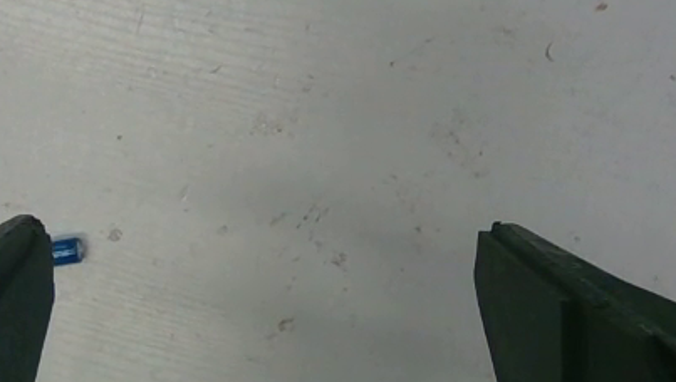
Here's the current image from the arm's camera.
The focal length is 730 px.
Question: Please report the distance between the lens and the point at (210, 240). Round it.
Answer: 29 cm

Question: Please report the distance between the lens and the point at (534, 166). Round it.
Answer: 31 cm

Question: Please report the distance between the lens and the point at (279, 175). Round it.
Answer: 29 cm

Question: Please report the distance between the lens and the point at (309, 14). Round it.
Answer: 29 cm

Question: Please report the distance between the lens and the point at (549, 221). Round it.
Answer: 31 cm

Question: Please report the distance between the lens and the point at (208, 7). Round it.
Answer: 28 cm

